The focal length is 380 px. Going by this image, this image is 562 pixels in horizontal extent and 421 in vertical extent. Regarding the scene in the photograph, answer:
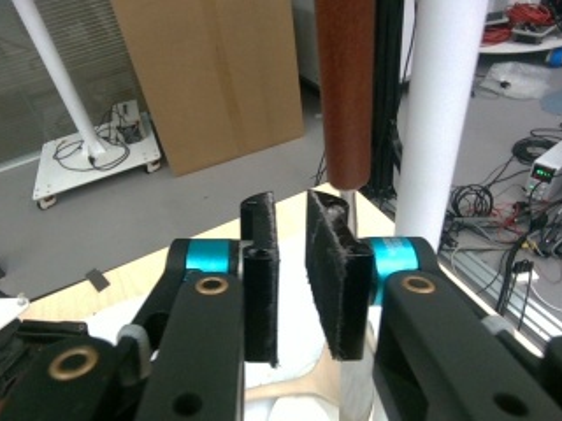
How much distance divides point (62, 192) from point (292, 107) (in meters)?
1.279

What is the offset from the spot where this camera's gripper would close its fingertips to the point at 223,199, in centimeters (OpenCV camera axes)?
(-26.1, -5.8, 160.6)

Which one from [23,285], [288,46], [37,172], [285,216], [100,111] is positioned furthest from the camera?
[100,111]

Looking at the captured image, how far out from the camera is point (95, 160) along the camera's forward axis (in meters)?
1.984

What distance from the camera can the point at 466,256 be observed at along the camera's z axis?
132.7 cm

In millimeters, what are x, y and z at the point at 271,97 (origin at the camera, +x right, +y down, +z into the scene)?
(-51, -556, 1874)

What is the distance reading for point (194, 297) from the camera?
0.210 ft

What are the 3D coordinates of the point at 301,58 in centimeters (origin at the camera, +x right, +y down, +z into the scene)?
(11.5, -89.6, 226.1)

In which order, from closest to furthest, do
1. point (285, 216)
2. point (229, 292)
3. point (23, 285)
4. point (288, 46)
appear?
point (229, 292), point (285, 216), point (23, 285), point (288, 46)

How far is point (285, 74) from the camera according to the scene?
1837 millimetres

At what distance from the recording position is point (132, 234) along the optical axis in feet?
5.289

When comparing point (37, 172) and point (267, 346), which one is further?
point (37, 172)

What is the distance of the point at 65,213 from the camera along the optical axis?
1.786m

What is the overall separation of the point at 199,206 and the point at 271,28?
2.792ft

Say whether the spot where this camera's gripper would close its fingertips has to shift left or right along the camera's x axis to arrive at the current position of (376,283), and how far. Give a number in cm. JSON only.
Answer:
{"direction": "right", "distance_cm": 2.0}

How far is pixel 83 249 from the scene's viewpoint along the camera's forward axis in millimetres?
1572

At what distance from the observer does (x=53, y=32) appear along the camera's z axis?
6.286 feet

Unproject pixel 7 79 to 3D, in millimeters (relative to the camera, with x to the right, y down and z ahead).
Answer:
(-1535, -737, 2016)

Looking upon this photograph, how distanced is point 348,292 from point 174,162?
1897 millimetres

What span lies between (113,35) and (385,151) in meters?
1.635

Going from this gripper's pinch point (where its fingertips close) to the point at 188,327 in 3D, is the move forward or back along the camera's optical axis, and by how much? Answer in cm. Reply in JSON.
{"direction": "back", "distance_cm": 5.5}

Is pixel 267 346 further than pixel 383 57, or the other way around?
pixel 383 57

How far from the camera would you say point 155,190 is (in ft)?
6.039

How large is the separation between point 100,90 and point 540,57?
2.608 m

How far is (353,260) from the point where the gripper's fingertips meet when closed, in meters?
0.037

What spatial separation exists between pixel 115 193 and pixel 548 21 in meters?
2.568

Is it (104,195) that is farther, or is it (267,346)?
(104,195)
